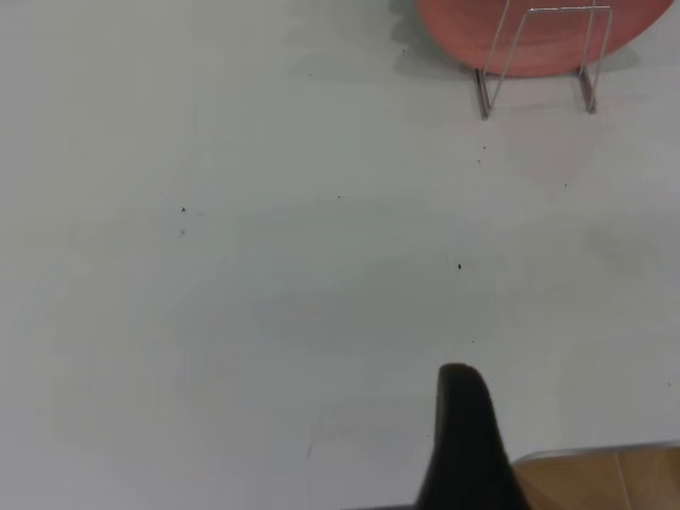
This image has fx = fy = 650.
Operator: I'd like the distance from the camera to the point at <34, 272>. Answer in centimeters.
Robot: 49.2 cm
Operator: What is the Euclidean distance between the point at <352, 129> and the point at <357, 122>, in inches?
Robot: 0.3 in
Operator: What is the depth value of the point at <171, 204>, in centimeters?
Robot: 51.3 cm
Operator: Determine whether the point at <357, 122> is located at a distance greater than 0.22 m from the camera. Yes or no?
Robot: yes
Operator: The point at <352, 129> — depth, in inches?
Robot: 21.1 in
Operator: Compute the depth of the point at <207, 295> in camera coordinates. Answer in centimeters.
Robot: 47.4 cm
